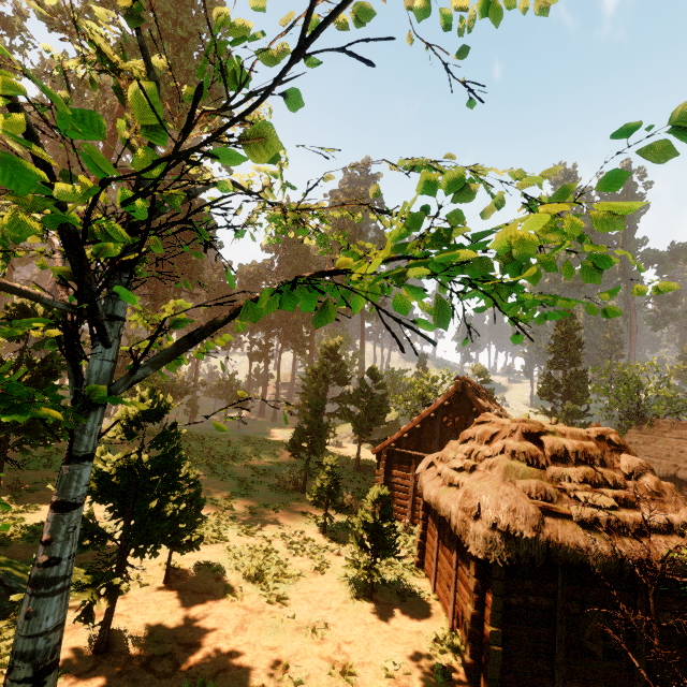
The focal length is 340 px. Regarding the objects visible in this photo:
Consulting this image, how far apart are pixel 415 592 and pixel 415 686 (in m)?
4.12

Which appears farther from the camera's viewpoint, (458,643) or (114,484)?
(458,643)

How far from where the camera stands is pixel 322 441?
23.9 metres

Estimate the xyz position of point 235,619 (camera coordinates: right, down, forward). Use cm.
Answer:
(-313, 803, 998)

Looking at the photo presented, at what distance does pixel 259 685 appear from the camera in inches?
314

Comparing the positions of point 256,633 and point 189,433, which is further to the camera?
point 189,433

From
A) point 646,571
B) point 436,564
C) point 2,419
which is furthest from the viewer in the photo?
point 436,564

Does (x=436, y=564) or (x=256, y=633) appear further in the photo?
(x=436, y=564)

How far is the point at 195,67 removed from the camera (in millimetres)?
29047

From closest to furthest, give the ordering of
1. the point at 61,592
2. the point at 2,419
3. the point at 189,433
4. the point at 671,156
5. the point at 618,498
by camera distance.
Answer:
the point at 671,156
the point at 2,419
the point at 61,592
the point at 618,498
the point at 189,433

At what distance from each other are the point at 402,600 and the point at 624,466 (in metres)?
8.24

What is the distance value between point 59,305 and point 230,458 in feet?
88.7

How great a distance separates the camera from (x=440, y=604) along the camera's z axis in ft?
38.8

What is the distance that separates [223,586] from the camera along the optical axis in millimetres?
11367

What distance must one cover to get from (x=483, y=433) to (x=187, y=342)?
10794mm

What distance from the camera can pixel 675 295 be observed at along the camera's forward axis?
234ft

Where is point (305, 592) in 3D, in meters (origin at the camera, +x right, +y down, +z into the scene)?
(-1.30, 8.46, 11.70)

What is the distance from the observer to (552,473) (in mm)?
9719

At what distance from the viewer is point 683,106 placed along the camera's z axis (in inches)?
104

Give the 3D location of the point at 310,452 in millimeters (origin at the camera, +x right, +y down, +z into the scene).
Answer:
(-2128, 7082, 22328)

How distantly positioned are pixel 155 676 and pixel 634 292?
468 inches

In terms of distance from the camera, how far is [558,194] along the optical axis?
3389mm

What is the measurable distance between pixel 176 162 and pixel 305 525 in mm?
18337
